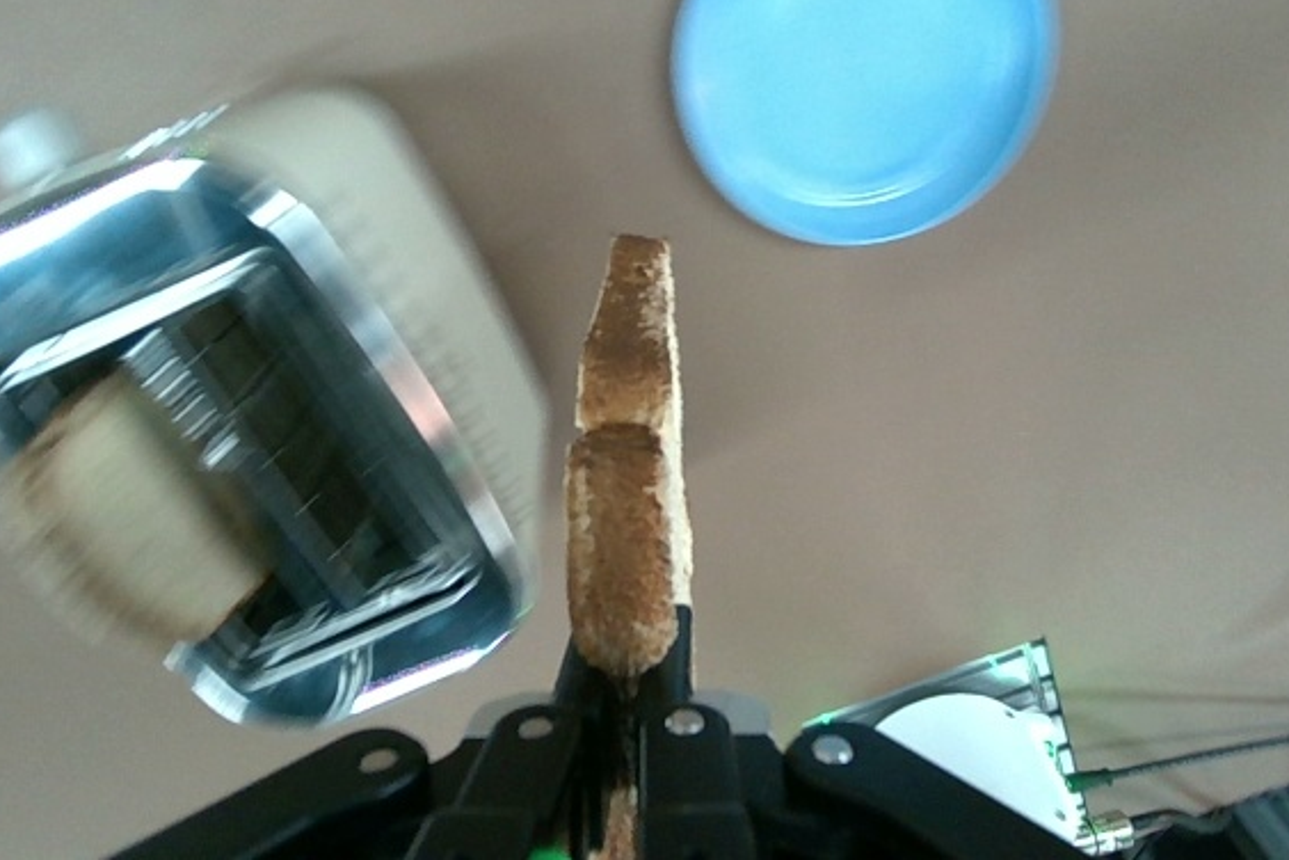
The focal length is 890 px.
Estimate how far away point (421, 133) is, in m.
0.473
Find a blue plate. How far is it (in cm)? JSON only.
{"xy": [869, 26], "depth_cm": 47.3}
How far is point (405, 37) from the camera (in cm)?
45.5
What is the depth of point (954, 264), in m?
0.538
